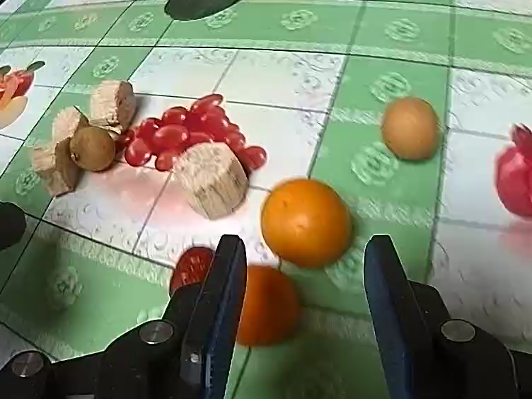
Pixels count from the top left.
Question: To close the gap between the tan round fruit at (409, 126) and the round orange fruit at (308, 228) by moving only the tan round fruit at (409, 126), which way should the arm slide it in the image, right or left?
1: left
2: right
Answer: 1

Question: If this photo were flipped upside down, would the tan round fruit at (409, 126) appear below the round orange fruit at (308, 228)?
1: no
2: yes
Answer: 2

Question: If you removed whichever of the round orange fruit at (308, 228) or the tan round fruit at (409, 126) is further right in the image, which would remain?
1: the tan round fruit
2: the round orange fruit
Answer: 2

